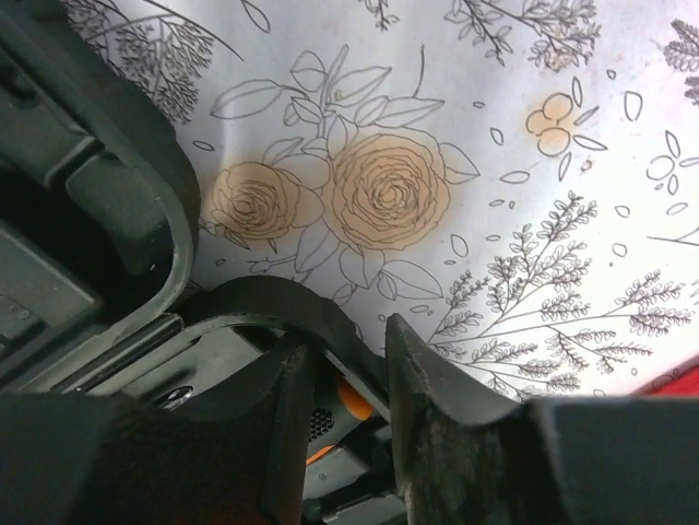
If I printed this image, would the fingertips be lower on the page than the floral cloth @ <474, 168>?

Yes.

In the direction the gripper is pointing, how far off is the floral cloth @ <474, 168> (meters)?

Something like 0.023m.

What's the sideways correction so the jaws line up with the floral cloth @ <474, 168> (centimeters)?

Roughly 3.7cm to the right.

